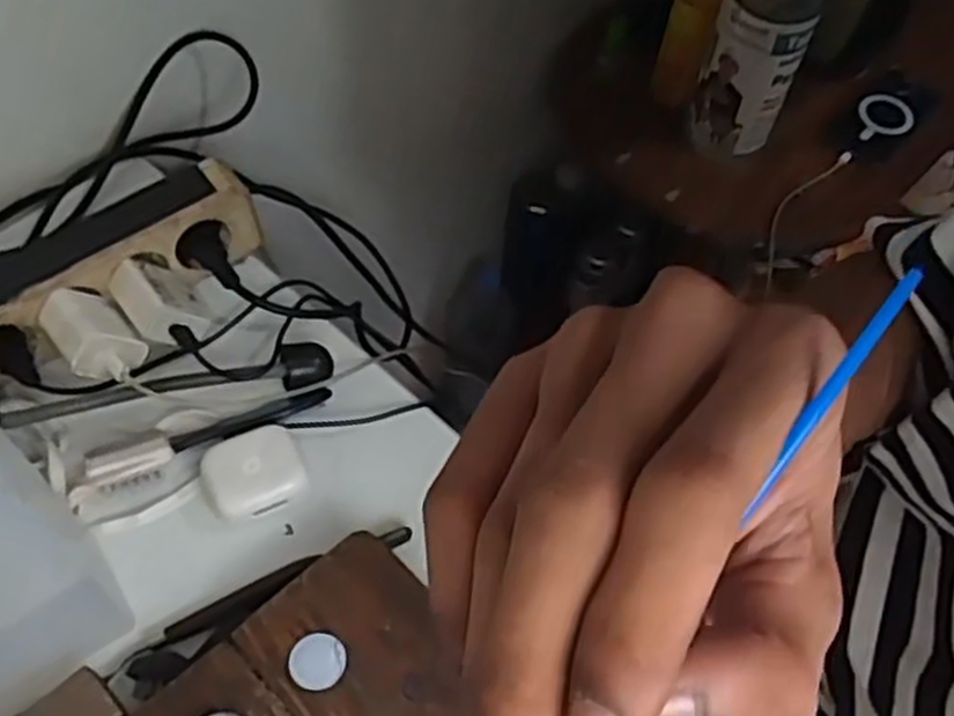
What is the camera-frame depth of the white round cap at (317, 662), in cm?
44.4
